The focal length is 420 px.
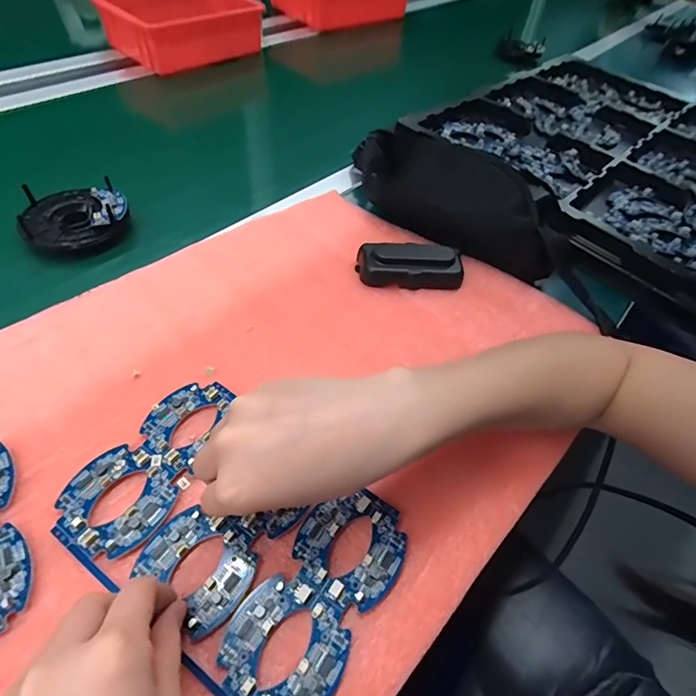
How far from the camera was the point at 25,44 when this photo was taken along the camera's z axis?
136.7cm

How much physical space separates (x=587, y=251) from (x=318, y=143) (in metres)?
0.860

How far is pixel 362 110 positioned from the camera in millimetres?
1221

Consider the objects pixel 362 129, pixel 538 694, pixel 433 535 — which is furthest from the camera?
pixel 362 129

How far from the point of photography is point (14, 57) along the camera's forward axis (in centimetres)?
135.7

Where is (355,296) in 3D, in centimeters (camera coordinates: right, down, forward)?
(0.8, -5.1, 42.4)

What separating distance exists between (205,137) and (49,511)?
0.978 meters

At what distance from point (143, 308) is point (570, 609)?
542mm

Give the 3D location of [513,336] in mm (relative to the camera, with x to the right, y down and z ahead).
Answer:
(162, -11, 414)

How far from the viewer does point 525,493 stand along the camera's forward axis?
0.314m

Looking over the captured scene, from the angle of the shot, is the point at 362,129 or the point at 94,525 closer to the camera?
the point at 94,525

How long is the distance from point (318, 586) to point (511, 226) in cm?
37.0

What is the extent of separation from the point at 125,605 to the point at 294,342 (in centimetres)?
23.4

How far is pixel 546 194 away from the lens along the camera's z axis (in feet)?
1.512

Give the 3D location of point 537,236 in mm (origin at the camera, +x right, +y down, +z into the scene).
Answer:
(189, -112, 424)

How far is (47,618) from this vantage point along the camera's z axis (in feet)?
0.800

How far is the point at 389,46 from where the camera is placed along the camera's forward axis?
110.9 centimetres

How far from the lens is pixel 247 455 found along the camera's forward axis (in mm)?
205

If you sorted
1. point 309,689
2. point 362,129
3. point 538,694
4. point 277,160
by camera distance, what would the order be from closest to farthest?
point 309,689, point 538,694, point 277,160, point 362,129

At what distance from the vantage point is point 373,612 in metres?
0.259

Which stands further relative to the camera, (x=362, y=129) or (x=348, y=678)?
(x=362, y=129)

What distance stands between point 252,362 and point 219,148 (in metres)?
0.880

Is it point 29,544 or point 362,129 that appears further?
point 362,129
